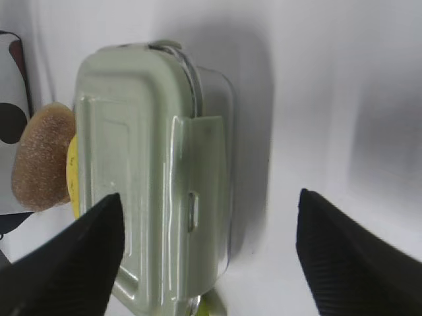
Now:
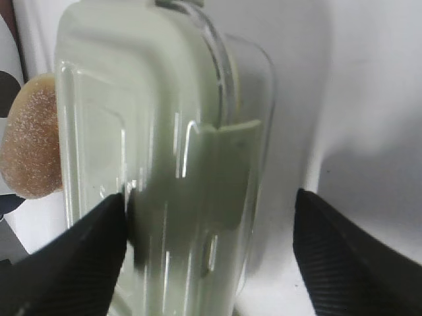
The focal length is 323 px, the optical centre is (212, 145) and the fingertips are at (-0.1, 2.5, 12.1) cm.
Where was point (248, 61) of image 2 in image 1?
[214, 83]
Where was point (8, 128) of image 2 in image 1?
[21, 147]
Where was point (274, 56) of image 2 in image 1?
[233, 77]
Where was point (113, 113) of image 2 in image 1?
[120, 123]
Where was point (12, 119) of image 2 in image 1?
[25, 140]
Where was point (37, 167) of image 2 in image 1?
[44, 180]
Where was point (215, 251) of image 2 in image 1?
[197, 210]
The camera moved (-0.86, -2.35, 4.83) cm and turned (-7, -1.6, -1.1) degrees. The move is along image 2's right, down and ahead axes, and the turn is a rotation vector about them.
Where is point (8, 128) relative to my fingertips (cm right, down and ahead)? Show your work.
In image 1: (21, 147)
Lens distortion: small
Corrected for the turn = (21, 147) rotated by (7, 1.6, 1.1) degrees = (32, 104)
Shift in x = 32 - 8 = 24 px
Pixels from centre = 32 - 212 = -180 px
Depth = (focal length × move right - pixels from centre × move ahead) / shift = (323 × (-0.86) - (-180) × 4.83) / 24 = (-277.78 - (-869.4)) / 24 = 591.62 / 24 = 24.7 cm
Right of the camera ≈ -15.4 cm
Down from the camera ≈ -1.3 cm
Offset = (right, down, depth) - fingertips = (-15.4, -1.3, 24.7) - (-0.1, 2.5, 12.1) = (-15.3, -3.8, 12.6) cm
If I closed now, would that point be between the fingertips? no
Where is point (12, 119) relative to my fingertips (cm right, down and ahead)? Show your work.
In image 1: (25, 140)
Lens distortion: small
Corrected for the turn = (25, 140) rotated by (7, 1.6, 1.1) degrees = (36, 97)
Shift in x = 36 - 12 = 24 px
Pixels from centre = 36 - 212 = -176 px
Depth = (focal length × move right - pixels from centre × move ahead) / shift = (323 × (-0.86) - (-176) × 4.83) / 24 = (-277.78 - (-850.08)) / 24 = 572.3 / 24 = 23.8 cm
Right of the camera = (x - centre x) × depth / focal length = (12 - 212) × 23.8 / 323 = -14.7 cm
Down from the camera = (y - centre y) × depth / focal length = (119 - 145) × 23.8 / 323 = -1.9 cm
Offset = (right, down, depth) - fingertips = (-14.7, -1.9, 23.8) - (-0.1, 2.5, 12.1) = (-14.6, -4.4, 11.7) cm
If I closed now, would that point be between the fingertips? no
